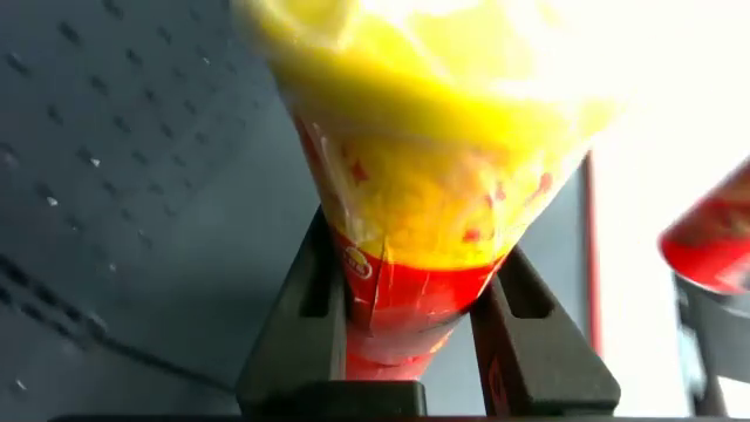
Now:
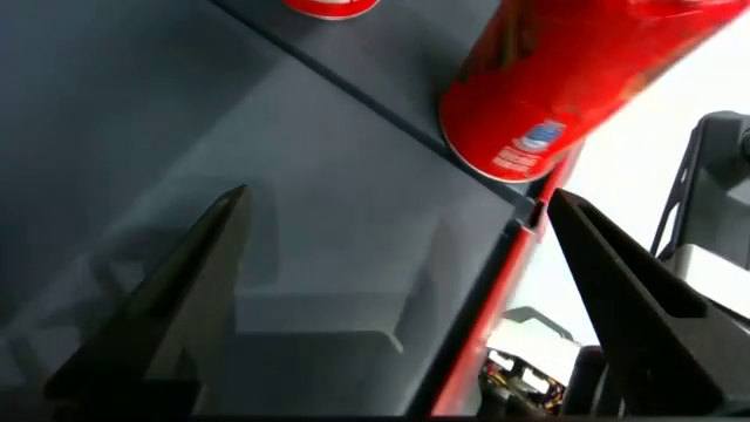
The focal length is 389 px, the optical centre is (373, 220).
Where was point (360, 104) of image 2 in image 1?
out of view
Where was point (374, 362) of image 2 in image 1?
out of view
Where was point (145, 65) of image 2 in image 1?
out of view
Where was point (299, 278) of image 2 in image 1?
out of view
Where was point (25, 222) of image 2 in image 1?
out of view
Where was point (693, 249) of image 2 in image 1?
[728, 384]
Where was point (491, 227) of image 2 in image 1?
out of view
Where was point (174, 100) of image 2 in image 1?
out of view
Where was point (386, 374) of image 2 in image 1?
out of view
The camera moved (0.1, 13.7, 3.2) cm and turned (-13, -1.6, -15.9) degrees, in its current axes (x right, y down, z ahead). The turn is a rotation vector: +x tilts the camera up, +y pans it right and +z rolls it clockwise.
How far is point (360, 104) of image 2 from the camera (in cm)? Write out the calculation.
Match in image 1: out of view, so can't triangulate
Depth ≈ 19.3 cm
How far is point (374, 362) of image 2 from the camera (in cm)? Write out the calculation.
Match in image 1: out of view, so can't triangulate
Depth ≈ 15.0 cm
